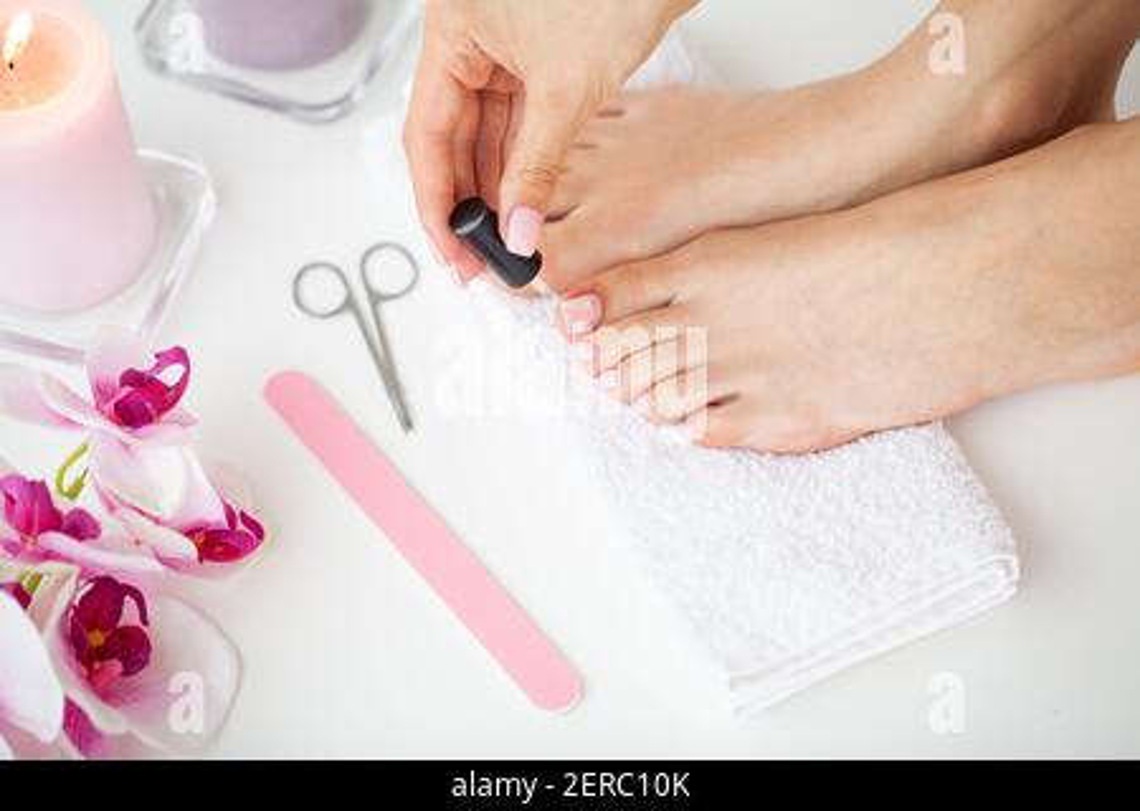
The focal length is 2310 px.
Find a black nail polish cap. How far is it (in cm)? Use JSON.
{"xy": [492, 244], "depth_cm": 87.3}
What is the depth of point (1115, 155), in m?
0.868
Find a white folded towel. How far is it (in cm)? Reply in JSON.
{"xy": [766, 515], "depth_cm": 88.4}
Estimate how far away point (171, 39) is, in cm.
99.2
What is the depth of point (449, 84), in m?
0.906
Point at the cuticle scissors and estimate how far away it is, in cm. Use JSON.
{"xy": [366, 318], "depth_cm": 93.3}
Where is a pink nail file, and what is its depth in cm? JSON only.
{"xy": [426, 541], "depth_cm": 88.7}
